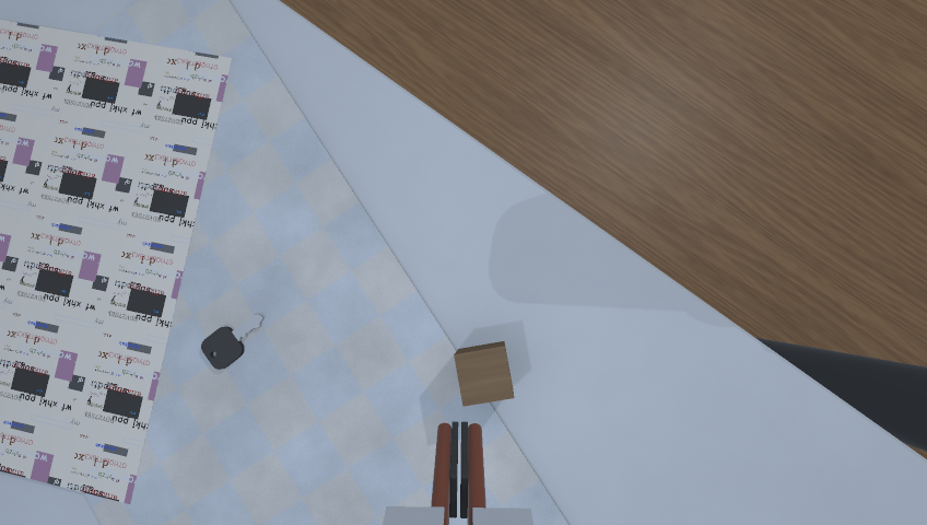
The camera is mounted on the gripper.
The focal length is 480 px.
You're looking through the wrist camera. How would you move to aim straight at the spot at column 73, row 276? [meters]
0.258 m left, 0.000 m up
Tell me how to nudge the arm so it's aiming right at the sheet of paper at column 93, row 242. [meters]
0.245 m left, 0.022 m up
how far in front of the tool tip is the cube, along the approach
[meters]
Approximately 0.102 m
need to line up on the spot at column 0, row 124, how much each way
[meters]
0.318 m left, 0.097 m up
